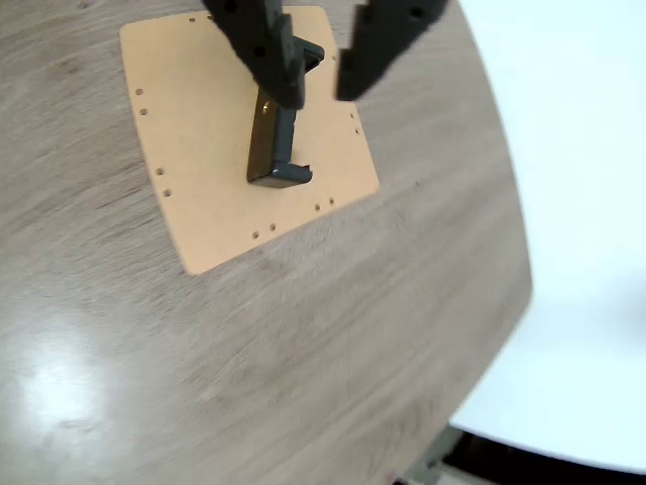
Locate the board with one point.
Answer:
(212, 192)

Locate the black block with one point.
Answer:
(275, 151)

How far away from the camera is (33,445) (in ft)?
0.61

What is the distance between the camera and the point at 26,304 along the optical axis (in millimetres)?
187
